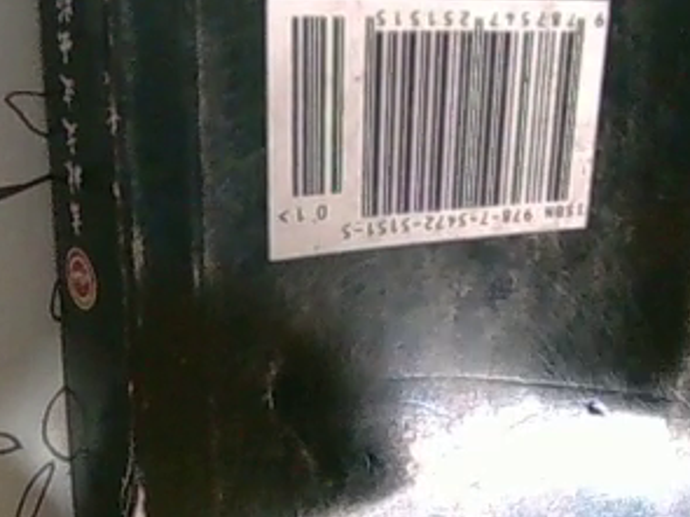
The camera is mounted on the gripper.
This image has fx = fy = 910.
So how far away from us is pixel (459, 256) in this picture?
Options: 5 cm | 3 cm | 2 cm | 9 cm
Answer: 9 cm
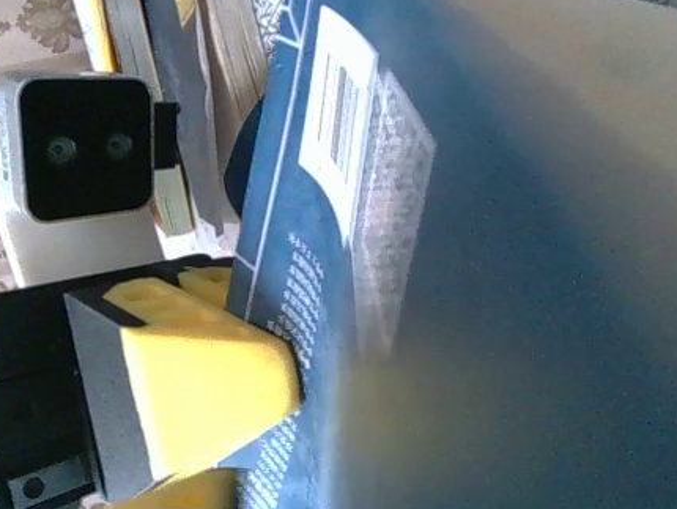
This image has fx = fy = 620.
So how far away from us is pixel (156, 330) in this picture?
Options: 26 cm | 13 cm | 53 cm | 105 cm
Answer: 13 cm
